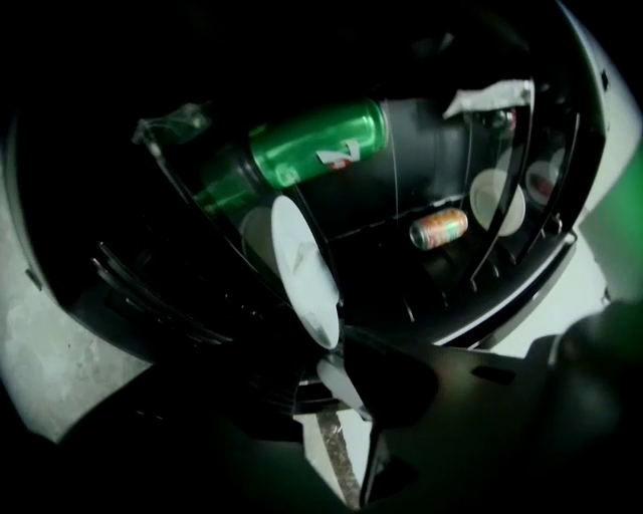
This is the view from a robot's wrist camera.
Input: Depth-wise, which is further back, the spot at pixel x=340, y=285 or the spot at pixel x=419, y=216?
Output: the spot at pixel x=419, y=216
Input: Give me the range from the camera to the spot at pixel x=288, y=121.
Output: 3.4 inches
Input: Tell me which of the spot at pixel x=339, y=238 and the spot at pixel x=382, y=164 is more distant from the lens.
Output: the spot at pixel x=339, y=238
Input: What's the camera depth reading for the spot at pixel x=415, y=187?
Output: 12.6 inches
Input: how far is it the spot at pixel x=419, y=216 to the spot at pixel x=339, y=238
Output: 8.8 inches
